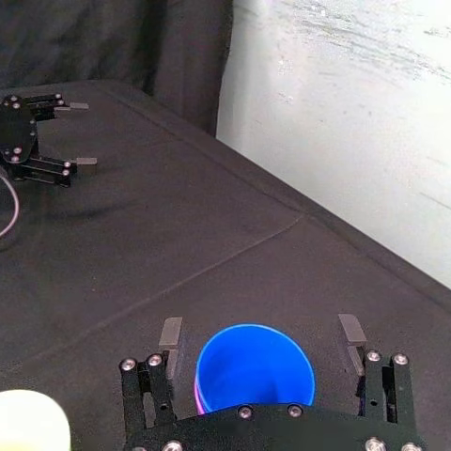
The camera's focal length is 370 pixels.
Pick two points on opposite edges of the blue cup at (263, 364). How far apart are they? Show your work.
Actual span ≈ 6.4 cm
Edges: (197, 371), (308, 361)
Span in pixels = sqrt((308 - 197)^2 + (371 - 361)^2) = 111 px
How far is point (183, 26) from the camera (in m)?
0.787
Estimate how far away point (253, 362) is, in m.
0.238
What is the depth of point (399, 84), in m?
0.623
